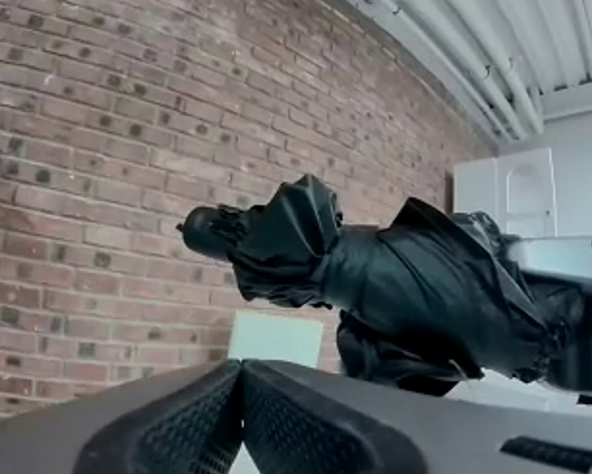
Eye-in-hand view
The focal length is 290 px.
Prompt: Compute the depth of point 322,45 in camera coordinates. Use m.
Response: The camera is 1.106m from point 322,45.

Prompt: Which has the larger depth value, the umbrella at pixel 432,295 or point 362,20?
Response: Point 362,20 is deeper.

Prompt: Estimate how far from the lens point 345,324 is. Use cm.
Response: 21.3cm from the camera.

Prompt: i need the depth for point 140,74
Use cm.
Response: 65.8cm or so.

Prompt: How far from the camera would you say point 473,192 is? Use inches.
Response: 62.6in, roughly.

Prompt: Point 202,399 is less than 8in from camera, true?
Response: Yes

